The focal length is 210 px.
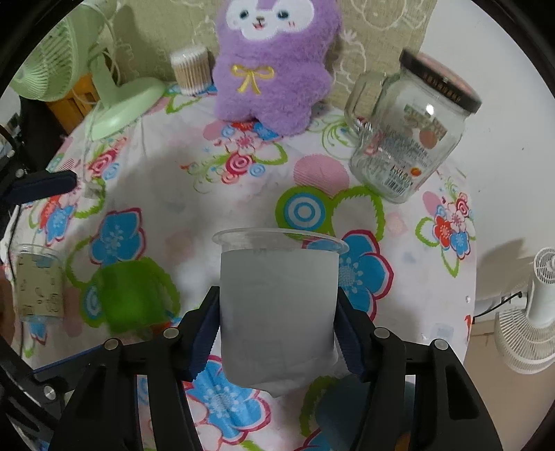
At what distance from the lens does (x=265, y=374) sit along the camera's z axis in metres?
0.080

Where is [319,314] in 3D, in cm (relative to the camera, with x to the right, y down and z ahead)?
(1.9, 3.4, 8.9)

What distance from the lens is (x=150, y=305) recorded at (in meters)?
0.118

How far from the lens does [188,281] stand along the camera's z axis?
0.518ft

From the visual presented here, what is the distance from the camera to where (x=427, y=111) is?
0.101 metres

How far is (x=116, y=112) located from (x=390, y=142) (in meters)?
0.373

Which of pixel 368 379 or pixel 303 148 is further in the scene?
pixel 303 148

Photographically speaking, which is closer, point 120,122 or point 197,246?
point 197,246

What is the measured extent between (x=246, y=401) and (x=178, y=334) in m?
0.100

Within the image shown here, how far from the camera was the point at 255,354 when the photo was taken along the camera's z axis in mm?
83

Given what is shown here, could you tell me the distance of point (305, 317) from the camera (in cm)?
8.6

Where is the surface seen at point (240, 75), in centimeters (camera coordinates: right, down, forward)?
(-3.5, -15.8, 16.4)

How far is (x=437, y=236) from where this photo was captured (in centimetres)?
18.5

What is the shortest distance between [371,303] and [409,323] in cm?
4.5

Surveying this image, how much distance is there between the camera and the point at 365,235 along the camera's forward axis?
18.1 centimetres

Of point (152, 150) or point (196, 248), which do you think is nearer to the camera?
point (196, 248)

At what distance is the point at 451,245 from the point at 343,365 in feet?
0.582
